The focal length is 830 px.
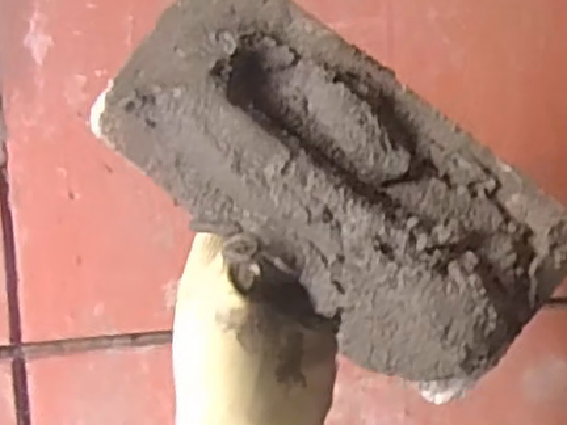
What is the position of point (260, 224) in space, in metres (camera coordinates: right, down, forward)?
(-0.009, 0.004, 0.361)

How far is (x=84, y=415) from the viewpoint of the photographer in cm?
58.9

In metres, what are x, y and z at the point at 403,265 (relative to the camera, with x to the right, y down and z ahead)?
(0.048, 0.020, 0.335)

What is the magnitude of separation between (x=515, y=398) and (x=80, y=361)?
0.291 metres

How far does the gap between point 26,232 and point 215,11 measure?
11.35 inches

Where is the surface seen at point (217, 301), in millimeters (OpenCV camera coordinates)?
(-26, 34, 340)

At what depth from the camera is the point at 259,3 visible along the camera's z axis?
14.10 inches

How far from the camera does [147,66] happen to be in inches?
14.39

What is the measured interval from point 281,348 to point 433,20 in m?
0.275

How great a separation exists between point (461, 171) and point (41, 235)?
33.8 centimetres

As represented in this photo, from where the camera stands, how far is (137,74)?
1.203 feet

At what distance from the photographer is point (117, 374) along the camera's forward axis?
593mm

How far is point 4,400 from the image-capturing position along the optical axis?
599mm

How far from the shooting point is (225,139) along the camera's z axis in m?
0.344

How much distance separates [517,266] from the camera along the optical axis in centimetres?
34.9

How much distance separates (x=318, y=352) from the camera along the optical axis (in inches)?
14.53

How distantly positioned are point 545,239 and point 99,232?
13.26 inches
